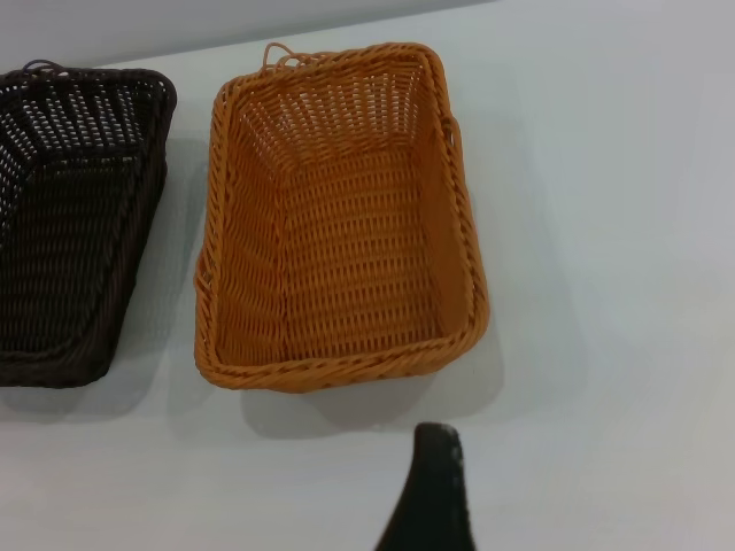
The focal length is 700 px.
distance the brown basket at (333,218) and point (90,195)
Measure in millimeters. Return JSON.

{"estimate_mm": 248}

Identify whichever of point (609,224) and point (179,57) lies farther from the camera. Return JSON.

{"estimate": "point (179,57)"}

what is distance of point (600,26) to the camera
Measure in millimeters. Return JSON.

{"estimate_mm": 680}

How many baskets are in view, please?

There are two baskets in view.

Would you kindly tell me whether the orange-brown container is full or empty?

It is empty.

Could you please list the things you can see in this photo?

There is an orange-brown woven basket, a dark woven basket, a pale tabletop and a dark gripper part at the bottom edge.

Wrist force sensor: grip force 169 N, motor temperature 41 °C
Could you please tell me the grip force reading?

169 N

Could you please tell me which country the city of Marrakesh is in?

Marrakesh is in Morocco.

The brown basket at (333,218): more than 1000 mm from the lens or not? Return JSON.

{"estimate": false}

